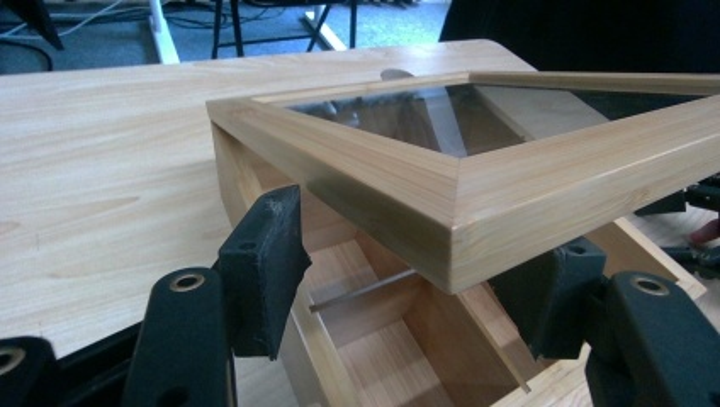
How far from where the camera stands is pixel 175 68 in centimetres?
40.3

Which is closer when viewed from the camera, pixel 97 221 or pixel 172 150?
pixel 97 221

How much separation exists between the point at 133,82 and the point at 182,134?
0.102 metres

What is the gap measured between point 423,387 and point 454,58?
1.547ft

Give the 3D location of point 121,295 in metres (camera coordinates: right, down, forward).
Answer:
(-0.148, 0.057, 0.228)

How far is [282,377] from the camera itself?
212mm

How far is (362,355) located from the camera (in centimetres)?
22.4

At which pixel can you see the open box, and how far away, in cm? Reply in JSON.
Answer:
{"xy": [425, 338], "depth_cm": 22.3}

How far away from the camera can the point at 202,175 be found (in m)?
0.306

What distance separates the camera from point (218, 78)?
404mm

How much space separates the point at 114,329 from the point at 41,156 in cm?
17.3

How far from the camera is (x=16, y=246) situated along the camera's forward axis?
0.237 metres

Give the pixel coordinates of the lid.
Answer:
[474, 195]

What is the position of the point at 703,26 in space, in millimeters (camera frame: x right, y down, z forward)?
(866, -448, 926)

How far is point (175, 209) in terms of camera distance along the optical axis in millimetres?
278

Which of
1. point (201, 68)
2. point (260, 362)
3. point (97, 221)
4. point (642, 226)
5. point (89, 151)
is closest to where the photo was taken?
point (260, 362)

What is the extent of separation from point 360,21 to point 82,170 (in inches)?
79.71

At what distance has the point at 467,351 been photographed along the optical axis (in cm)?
18.9

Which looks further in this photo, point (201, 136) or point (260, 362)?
point (201, 136)
